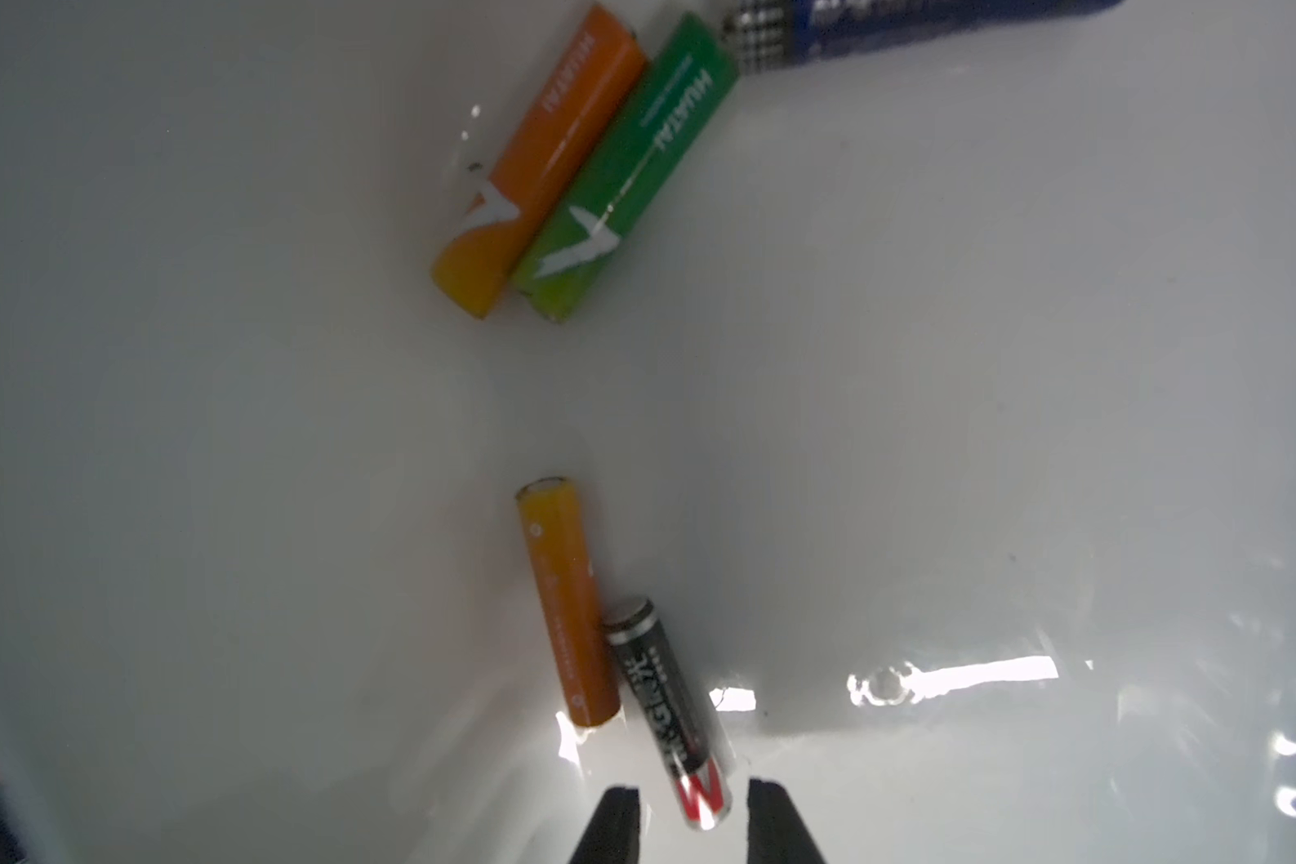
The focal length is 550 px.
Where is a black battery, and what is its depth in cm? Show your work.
Location: (666, 701)
Edges: (623, 601), (720, 819)
Span in the image = √((720 − 623)² + (819 − 601)²) = 239 px
True span ≈ 4.6 cm
Depth = focal length × true span / span in the image = 550 × 4.6 / 239 = 10.6 cm
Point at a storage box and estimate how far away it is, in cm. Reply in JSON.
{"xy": [1030, 432], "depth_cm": 8.5}
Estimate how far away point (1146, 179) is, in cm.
7.4
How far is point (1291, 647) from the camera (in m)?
0.089
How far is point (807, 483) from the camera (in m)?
0.091
